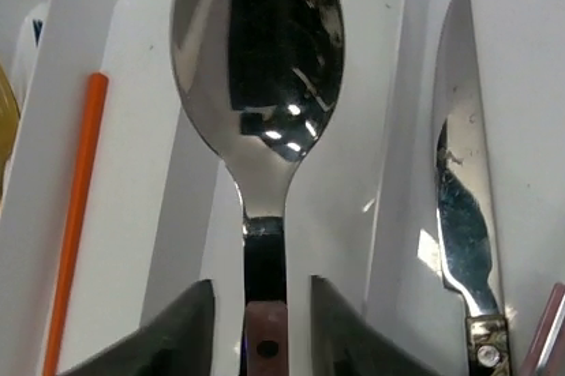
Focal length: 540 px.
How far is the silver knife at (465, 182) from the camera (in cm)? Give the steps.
Real size ≈ 1.6 cm
Endpoints: (437, 186), (489, 180)
Size in the image = √((489 - 437)² + (186 - 180)²) = 52 px
Distance = focal length · real size / size in the image = 540 · 1.6 / 52 = 16.6 cm
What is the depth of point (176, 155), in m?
0.20
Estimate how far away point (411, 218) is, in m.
0.18
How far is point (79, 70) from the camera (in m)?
0.26
